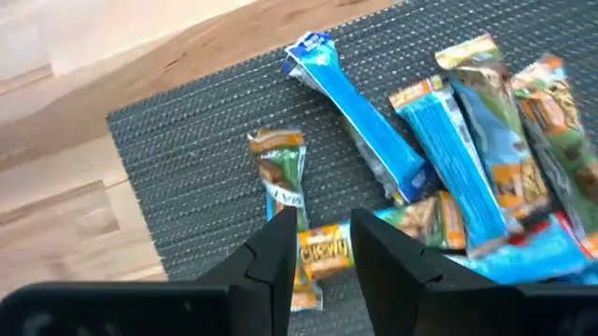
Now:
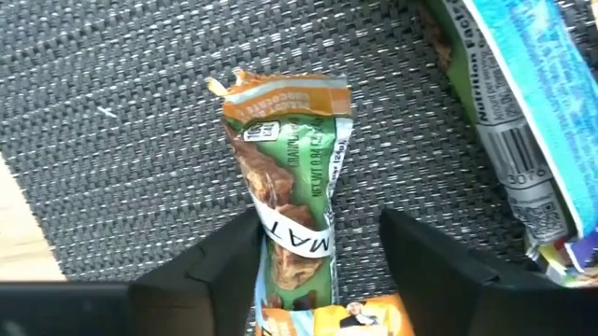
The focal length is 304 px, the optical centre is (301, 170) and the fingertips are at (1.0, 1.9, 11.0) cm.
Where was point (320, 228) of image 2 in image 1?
[296, 192]
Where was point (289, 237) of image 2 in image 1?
[282, 197]
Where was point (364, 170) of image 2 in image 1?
[315, 171]
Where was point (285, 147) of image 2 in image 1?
[278, 159]
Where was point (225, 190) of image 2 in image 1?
[250, 188]
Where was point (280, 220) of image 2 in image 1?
[278, 189]
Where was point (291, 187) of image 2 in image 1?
[282, 175]
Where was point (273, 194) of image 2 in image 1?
[274, 178]
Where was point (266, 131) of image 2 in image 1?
[270, 153]
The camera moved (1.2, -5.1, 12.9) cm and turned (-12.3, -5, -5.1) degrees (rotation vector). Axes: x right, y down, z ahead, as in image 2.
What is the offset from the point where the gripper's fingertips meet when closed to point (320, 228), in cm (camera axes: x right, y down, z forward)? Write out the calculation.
Same point in image 1: (296, 192)
Lens distortion: small
With the camera's turn undone = (296, 192) rotated by (12.3, 5, 5.1) degrees = (324, 127)
Shift in y = 127 - 228 = -101 px
Pixels from centre = 127 - 170 = -43 px
Depth = (focal length * move down - pixels from centre * move ahead) / shift = (304 * (-5.1) - (-43) * 12.9) / (-101) = (-1550.4 - (-554.7)) / (-101) = -995.7 / (-101) = 9.9 cm
Right of the camera = (x - centre x) * depth / focal length = (320 - 301) * 9.9 / 304 = 0.6 cm
Down from the camera = (y - centre y) * depth / focal length = (228 - 170) * 9.9 / 304 = 1.9 cm
Offset = (right, down, depth) - fingertips = (0.6, 1.9, 9.9) - (1.0, 1.9, 11.0) = (-0.4, 0.0, -1.1) cm
Between the fingers? yes
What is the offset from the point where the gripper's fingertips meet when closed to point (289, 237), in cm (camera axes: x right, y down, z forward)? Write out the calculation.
Same point in image 1: (282, 197)
Lens distortion: small
With the camera's turn undone = (282, 197) rotated by (12.3, 5, 5.1) degrees = (309, 131)
Shift in y = 131 - 237 = -106 px
Pixels from centre = 131 - 170 = -39 px
Depth = (focal length * move down - pixels from centre * move ahead) / shift = (304 * (-5.1) - (-39) * 12.9) / (-106) = (-1550.4 - (-503.1)) / (-106) = -1047.3 / (-106) = 9.9 cm
Right of the camera = (x - centre x) * depth / focal length = (289 - 301) * 9.9 / 304 = -0.4 cm
Down from the camera = (y - centre y) * depth / focal length = (237 - 170) * 9.9 / 304 = 2.2 cm
Offset = (right, down, depth) - fingertips = (-0.4, 2.2, 9.9) - (1.0, 1.9, 11.0) = (-1.4, 0.3, -1.1) cm
Between the fingers? yes
